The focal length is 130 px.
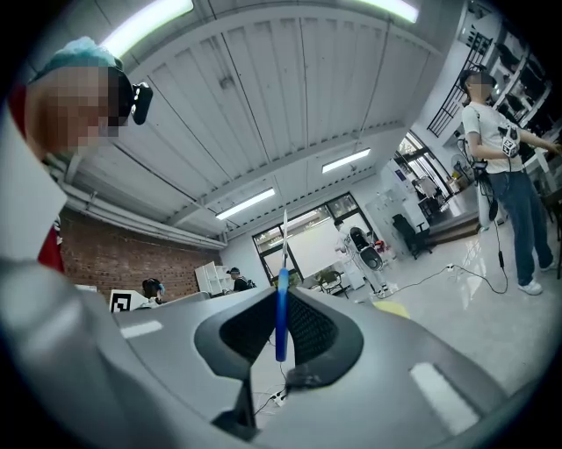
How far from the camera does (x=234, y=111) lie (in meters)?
1.166

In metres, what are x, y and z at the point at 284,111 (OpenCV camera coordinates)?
(0.029, -1.380, 1.379)

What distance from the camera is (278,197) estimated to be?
128.91 inches

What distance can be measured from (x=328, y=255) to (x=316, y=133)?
3.062 m

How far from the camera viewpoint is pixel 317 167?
2763mm

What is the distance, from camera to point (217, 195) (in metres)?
2.091

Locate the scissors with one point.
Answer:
[282,302]

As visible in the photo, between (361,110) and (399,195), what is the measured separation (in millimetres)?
2644

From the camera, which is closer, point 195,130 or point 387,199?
point 195,130

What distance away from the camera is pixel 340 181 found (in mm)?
3752

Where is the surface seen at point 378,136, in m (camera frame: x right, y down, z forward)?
(2.148, -1.899, 2.251)

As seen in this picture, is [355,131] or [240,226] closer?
[355,131]

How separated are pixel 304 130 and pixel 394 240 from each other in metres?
3.264

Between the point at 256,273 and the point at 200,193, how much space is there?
2622 millimetres

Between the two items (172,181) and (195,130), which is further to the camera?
(172,181)

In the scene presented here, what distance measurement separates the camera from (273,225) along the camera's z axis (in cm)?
396.3

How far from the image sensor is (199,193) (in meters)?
2.023

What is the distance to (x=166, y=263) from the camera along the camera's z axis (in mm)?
1879
